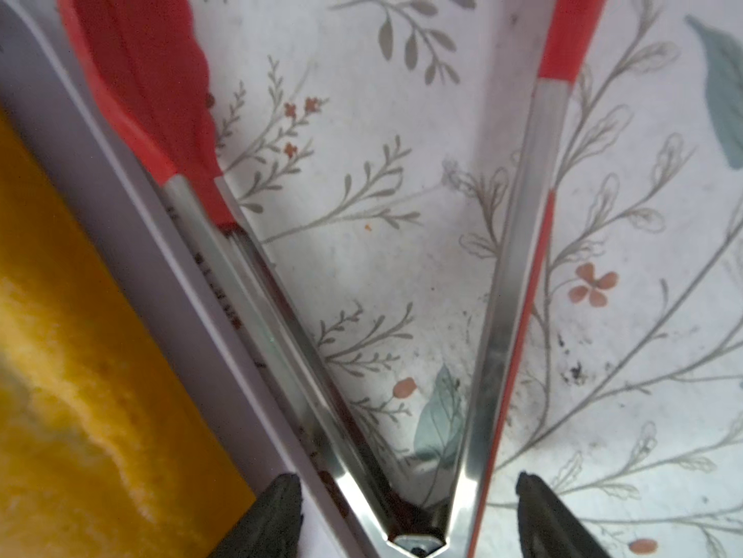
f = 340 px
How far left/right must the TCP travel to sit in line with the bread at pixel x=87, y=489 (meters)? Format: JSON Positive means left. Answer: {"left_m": 0.072}
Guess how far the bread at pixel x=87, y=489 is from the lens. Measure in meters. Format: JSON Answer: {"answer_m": 0.078}
